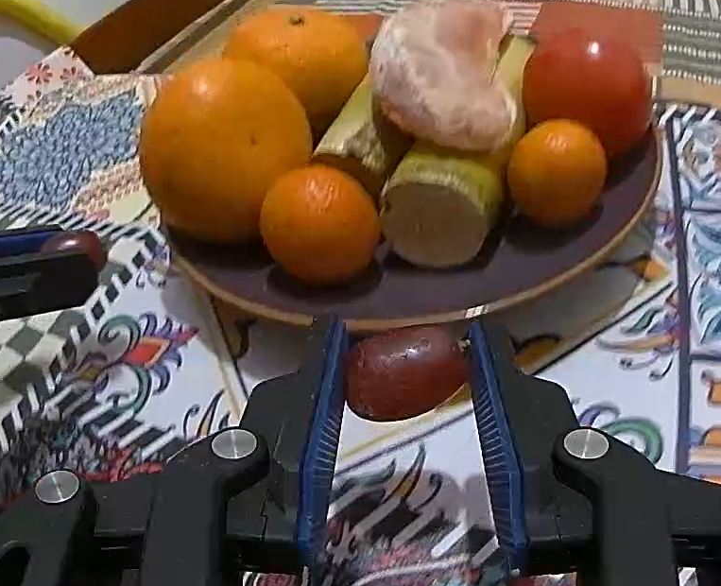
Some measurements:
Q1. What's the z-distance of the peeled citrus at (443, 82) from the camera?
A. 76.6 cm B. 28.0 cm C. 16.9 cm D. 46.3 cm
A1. C. 16.9 cm

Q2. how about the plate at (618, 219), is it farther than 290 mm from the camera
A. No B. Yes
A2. A. No

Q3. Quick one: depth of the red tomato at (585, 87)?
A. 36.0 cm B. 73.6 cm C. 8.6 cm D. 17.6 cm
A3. D. 17.6 cm

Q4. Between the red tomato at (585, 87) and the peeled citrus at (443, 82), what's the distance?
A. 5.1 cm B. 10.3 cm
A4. A. 5.1 cm

